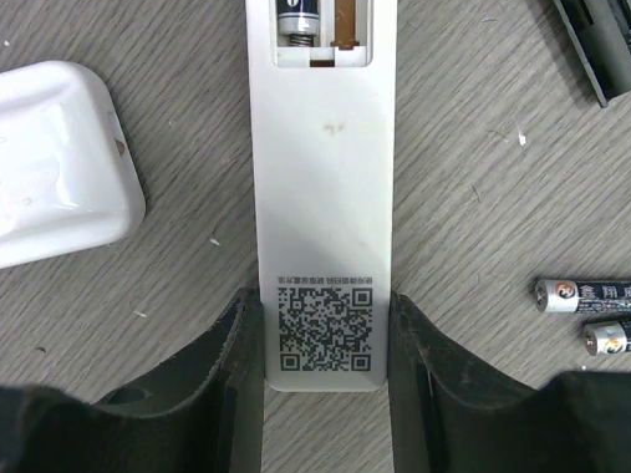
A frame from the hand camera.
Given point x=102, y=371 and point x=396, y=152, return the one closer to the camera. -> Point x=396, y=152
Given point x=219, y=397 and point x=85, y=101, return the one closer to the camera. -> Point x=219, y=397
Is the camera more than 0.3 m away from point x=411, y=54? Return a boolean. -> False
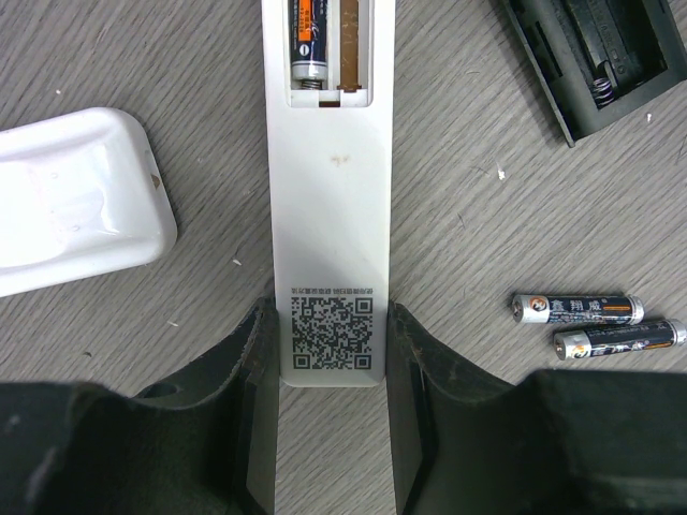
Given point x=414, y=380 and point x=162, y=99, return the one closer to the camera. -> Point x=414, y=380
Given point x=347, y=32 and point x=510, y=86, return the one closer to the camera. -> Point x=347, y=32
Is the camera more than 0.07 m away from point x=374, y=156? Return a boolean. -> True
